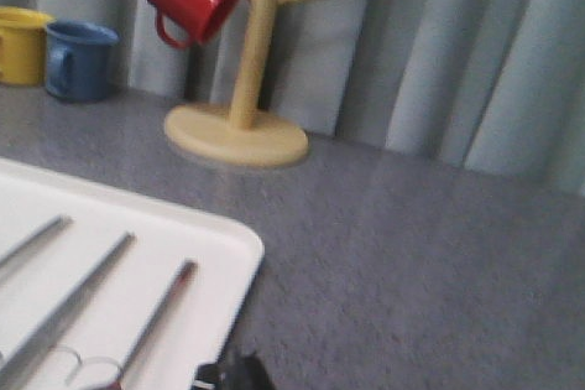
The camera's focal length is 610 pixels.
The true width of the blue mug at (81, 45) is 63 mm.
